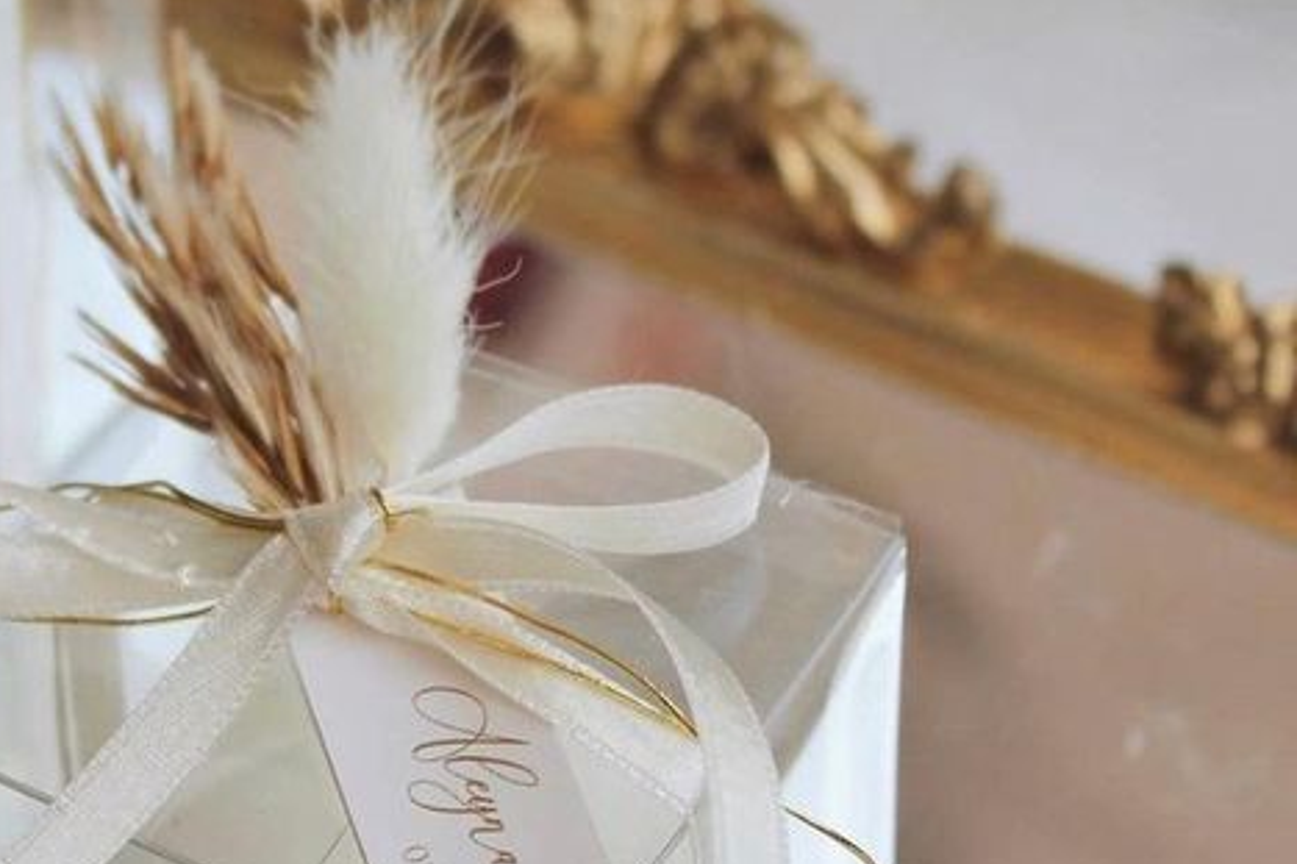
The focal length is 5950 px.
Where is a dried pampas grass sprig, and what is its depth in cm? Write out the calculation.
Location: (340, 287)
Edge pixels: (251, 498), (379, 20)
Size in the image = √((379 - 251)² + (498 - 20)²) = 495 px
Real size ≈ 3.6 cm
Depth = focal length · real size / size in the image = 5950 · 3.6 / 495 = 43.3 cm
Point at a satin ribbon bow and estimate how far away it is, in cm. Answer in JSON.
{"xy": [379, 587], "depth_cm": 43.0}
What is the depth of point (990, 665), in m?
0.512
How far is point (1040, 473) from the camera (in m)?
0.529
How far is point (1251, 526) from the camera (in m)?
0.525
